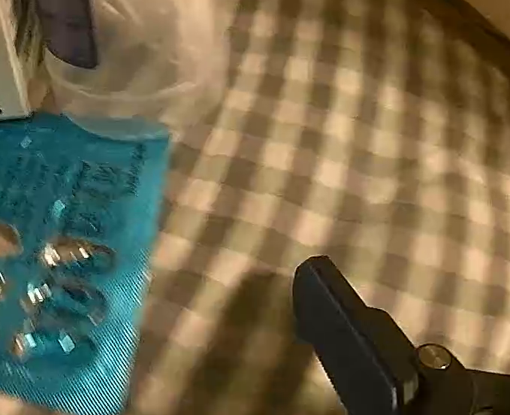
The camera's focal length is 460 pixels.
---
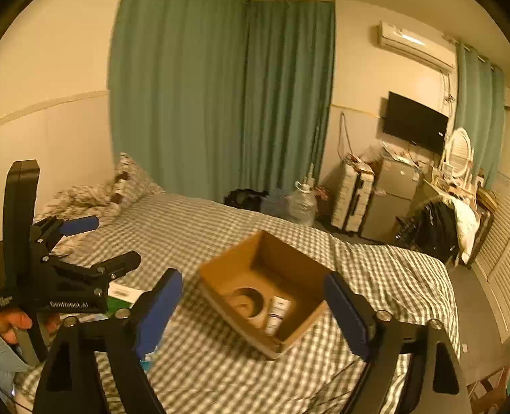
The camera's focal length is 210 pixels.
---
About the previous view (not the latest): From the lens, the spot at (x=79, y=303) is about 12 cm away.
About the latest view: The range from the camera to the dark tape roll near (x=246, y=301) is 42 cm.
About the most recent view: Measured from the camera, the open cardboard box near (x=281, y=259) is 47 cm away.
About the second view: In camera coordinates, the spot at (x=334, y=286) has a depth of 10 cm.
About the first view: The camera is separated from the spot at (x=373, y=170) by 15 cm.
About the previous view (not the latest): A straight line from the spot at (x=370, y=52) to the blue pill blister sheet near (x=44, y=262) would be 14 cm long.
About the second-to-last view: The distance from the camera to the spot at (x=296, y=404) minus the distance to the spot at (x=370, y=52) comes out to -6 cm.
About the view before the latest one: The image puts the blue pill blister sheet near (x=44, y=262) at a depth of 12 cm.
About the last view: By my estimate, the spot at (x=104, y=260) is 47 cm from the camera.
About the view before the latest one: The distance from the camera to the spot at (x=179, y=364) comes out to 12 cm.
